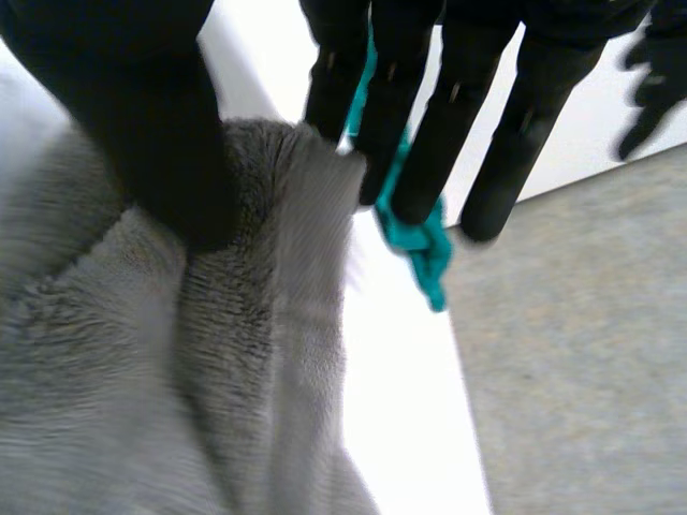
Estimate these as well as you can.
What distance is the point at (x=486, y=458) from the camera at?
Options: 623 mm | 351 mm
623 mm
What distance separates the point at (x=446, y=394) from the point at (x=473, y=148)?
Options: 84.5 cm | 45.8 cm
45.8 cm
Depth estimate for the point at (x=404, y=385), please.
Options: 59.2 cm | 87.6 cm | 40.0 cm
40.0 cm
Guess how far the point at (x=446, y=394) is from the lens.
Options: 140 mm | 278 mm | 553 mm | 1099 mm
553 mm
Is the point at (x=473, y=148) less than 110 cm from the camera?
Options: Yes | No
Yes
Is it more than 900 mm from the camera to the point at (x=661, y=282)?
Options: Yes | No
No
